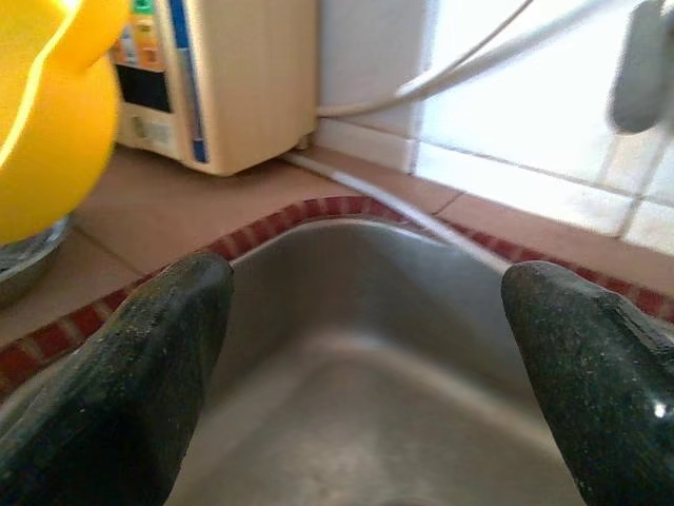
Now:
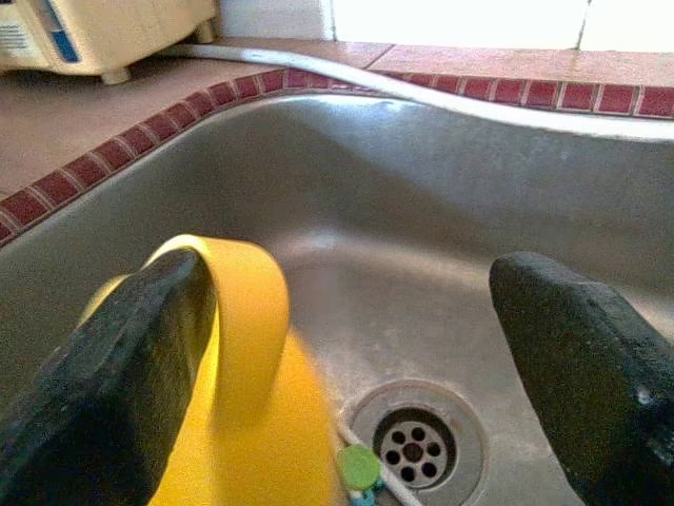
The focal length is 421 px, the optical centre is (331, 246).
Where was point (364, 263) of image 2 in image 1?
[398, 372]
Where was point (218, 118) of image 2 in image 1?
[306, 228]
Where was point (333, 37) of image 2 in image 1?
[410, 171]
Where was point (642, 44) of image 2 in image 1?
out of view
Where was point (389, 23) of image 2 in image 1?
[461, 174]
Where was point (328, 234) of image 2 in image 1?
[371, 338]
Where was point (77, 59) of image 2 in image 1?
[205, 161]
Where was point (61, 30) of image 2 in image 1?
[201, 139]
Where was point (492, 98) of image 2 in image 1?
hidden
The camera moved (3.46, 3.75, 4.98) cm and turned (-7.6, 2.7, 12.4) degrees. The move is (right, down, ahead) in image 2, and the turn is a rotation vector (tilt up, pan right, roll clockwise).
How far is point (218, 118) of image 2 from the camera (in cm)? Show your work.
Same point in image 1: (306, 228)
Lens distortion: small
Corrected for the turn = (306, 228) rotated by (7.6, -2.7, -12.4) degrees = (276, 180)
Shift in y = 180 - 118 = 62 px
Pixels from centre = 180 - 246 = -66 px
Depth = (focal length * move down - pixels from centre * move ahead) / shift = (421 * 3.75 - (-66) * 4.98) / 62 = (1578.75 - (-328.68)) / 62 = 1907.43 / 62 = 30.8 cm
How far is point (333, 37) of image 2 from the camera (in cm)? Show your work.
Same point in image 1: (410, 171)
Lens distortion: small
Corrected for the turn = (410, 171) rotated by (7.6, -2.7, -12.4) degrees = (368, 99)
Shift in y = 99 - 37 = 62 px
Pixels from centre = 99 - 246 = -147 px
Depth = (focal length * move down - pixels from centre * move ahead) / shift = (421 * 3.75 - (-147) * 4.98) / 62 = (1578.75 - (-732.06)) / 62 = 2310.81 / 62 = 37.3 cm
